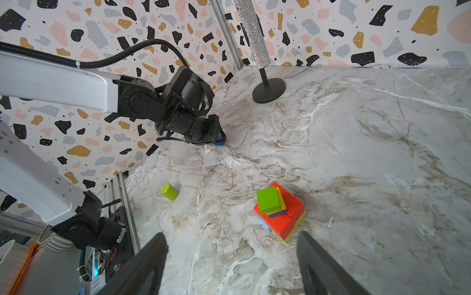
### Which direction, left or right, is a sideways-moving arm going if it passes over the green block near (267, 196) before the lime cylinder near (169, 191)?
left

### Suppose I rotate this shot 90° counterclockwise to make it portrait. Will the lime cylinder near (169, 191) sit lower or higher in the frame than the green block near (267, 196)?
lower

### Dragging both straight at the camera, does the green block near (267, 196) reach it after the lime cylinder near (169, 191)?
no

